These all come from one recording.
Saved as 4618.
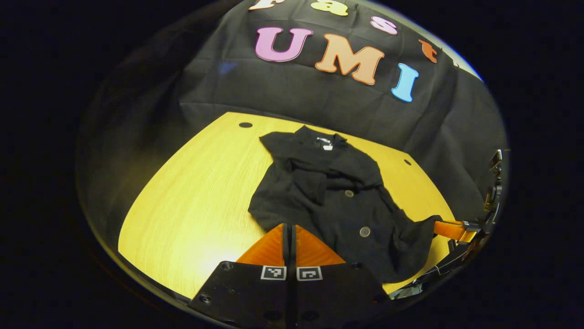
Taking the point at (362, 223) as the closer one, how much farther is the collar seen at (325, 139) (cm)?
about 28.2 cm
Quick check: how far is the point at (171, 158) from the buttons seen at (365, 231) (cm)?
about 46.5 cm
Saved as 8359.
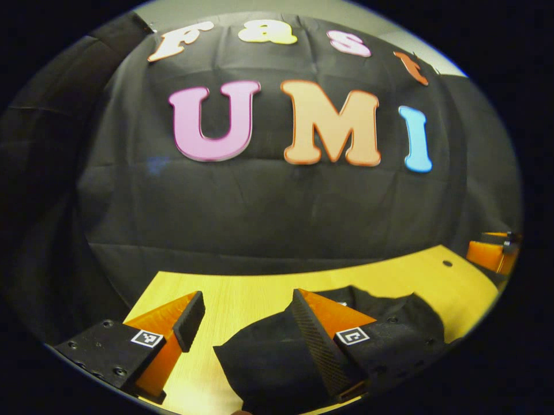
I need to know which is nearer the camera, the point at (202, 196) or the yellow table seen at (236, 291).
the yellow table seen at (236, 291)
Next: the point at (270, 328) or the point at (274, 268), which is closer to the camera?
the point at (270, 328)
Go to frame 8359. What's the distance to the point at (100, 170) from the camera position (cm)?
about 40.3 cm
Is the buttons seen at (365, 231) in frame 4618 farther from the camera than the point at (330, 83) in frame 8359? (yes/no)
no
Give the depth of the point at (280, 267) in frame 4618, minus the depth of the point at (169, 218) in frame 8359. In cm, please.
-43.2 cm
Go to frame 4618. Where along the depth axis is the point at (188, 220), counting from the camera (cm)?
about 17.1 cm
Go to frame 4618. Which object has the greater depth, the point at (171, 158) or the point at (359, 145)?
the point at (359, 145)
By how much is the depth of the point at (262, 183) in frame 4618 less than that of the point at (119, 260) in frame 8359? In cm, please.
19.1 cm
